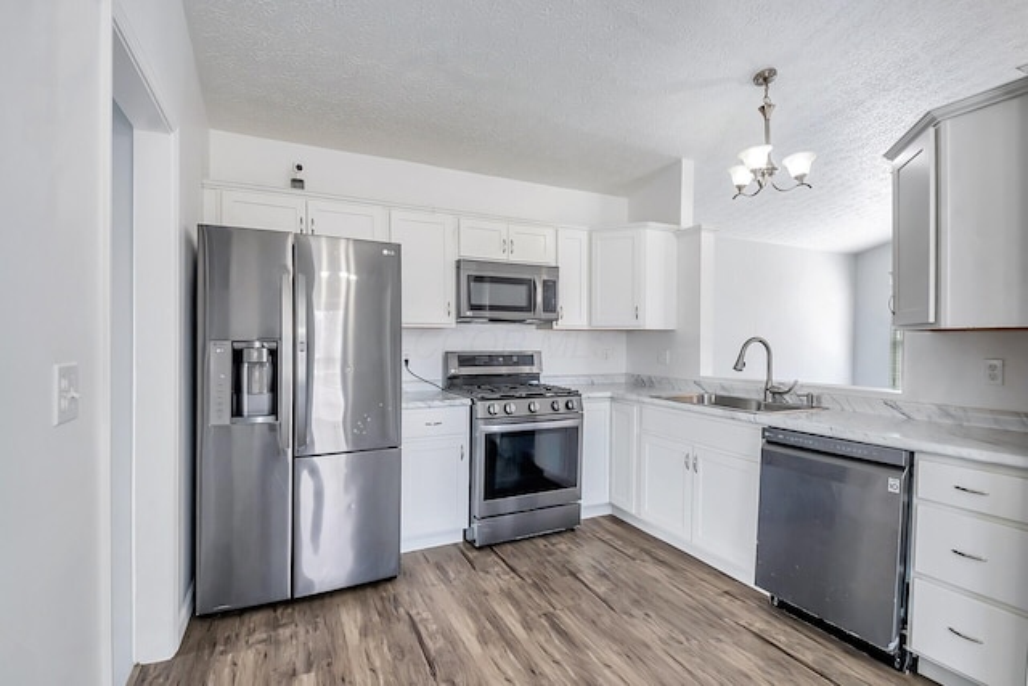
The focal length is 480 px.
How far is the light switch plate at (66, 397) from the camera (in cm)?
94.2
